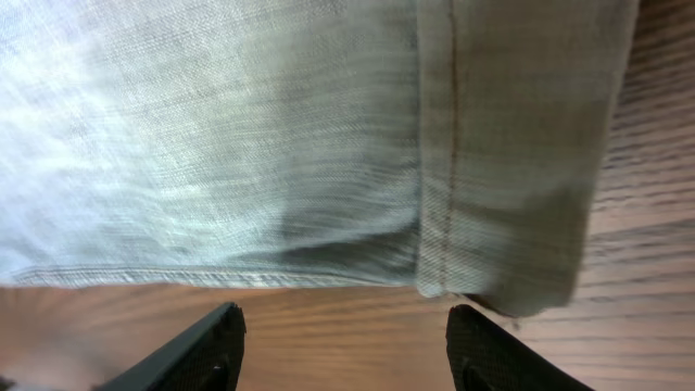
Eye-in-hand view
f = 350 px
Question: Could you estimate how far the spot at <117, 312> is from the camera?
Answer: Somewhere near 8.9 inches.

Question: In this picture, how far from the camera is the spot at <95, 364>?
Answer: About 13.4 inches from the camera.

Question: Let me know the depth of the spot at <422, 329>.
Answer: 5.4 inches.

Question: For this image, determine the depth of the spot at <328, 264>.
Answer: Roughly 4.2 inches from the viewpoint.

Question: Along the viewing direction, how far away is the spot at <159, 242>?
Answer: About 5.3 inches from the camera.

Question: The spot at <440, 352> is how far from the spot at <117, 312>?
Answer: The distance is about 8.0 inches.

